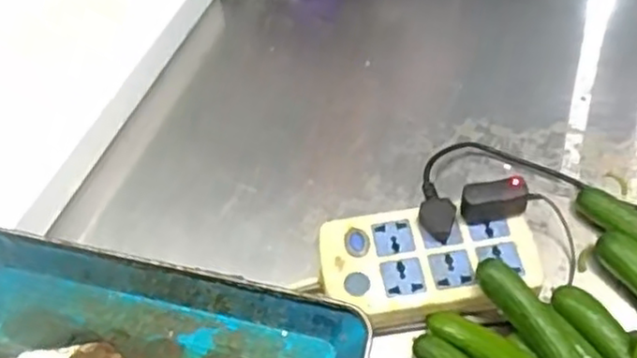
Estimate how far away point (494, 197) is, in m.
0.574
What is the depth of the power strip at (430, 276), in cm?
58.6
